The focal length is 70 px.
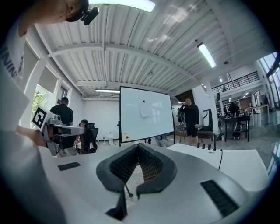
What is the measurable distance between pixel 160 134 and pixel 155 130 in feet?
0.583

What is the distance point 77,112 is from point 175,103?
705.1 centimetres

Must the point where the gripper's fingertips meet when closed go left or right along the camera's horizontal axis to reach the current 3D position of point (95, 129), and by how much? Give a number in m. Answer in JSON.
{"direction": "left", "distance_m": 1.162}

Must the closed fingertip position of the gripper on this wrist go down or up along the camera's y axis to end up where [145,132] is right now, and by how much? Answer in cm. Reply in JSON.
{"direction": "down", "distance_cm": 31.8}

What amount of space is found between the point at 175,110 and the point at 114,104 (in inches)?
198.31

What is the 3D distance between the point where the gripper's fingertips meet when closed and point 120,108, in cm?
92.7

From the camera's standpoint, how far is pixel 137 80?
283.7 cm

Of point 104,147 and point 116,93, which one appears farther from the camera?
point 116,93

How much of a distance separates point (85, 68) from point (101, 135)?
332.8cm

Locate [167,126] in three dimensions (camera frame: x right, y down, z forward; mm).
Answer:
(631, 331, 1356)

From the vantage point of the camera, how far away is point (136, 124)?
1.044m

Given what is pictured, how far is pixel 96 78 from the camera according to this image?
235.7cm

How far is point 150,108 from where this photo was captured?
3.999 feet

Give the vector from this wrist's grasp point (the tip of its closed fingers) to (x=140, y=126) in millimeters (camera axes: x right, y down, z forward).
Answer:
(44, 198, 970)

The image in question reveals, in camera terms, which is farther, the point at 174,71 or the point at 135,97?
the point at 174,71

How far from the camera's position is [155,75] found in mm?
2508

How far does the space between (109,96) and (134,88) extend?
3.183 m

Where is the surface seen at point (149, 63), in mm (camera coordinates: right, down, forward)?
(358, -1555, 1864)

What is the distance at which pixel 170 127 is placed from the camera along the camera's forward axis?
4.556 feet

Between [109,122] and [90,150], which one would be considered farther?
[109,122]

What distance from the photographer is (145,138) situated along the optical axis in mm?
1080

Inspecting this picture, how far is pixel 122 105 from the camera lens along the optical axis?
39.64 inches

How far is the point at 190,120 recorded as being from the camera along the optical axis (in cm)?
172.0

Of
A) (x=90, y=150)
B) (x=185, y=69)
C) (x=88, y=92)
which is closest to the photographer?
(x=90, y=150)

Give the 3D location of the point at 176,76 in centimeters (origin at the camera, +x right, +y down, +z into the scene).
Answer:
(169.0, -153.9, 254.3)

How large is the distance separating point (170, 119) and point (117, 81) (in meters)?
2.647

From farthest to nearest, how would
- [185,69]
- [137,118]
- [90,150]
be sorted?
[185,69], [90,150], [137,118]
